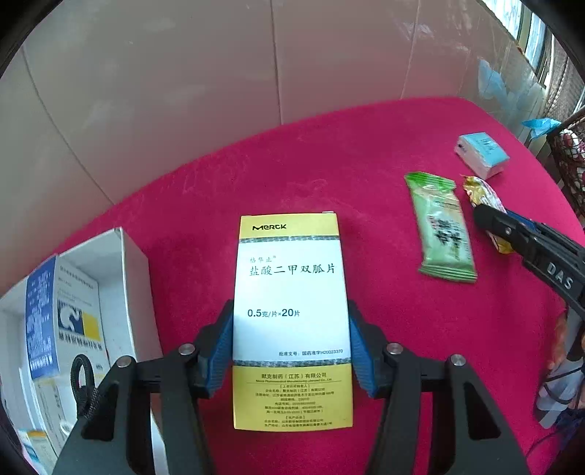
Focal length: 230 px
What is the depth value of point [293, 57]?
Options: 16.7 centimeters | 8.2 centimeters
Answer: 16.7 centimeters
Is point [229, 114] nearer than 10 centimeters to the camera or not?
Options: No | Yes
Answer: No
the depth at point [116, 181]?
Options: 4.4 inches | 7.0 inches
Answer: 7.0 inches
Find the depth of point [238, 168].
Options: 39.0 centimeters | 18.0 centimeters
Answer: 18.0 centimeters
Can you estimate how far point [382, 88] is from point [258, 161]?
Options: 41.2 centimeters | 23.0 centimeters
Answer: 23.0 centimeters
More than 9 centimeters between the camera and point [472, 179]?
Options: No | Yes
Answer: Yes
